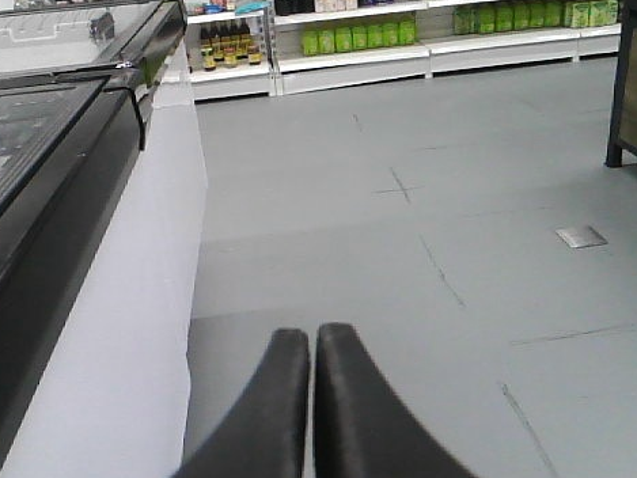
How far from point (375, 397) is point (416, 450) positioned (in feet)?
0.046

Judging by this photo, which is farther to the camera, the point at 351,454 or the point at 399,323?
the point at 399,323

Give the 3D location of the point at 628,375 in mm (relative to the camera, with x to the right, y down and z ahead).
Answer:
(683, 300, 1512)

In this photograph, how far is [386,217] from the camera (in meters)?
2.318

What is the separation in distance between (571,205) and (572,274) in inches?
18.05

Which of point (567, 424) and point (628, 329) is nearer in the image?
point (567, 424)

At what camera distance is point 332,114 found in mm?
3445

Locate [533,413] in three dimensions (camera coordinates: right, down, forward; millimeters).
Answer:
(448, 363, 1431)

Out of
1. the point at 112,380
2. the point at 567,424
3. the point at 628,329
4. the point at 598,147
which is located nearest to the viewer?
the point at 112,380

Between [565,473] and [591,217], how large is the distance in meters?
1.119

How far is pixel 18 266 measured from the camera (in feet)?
1.385

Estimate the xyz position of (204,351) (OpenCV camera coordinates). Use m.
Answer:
(-0.291, 0.285, 1.720)

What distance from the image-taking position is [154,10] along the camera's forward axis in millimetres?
1427

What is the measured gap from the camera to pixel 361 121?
3.308 metres

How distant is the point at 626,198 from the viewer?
229.5 cm

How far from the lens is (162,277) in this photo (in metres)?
0.981

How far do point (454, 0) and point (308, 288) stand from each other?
2539mm

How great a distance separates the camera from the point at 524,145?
281.3cm

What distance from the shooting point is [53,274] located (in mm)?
479

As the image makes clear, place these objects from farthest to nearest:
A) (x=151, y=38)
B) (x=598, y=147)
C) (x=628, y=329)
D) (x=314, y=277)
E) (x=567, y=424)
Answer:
(x=598, y=147) → (x=314, y=277) → (x=628, y=329) → (x=567, y=424) → (x=151, y=38)

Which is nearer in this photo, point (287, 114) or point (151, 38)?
point (151, 38)

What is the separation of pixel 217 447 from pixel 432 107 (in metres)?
3.438

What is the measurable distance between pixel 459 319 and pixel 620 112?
1192mm
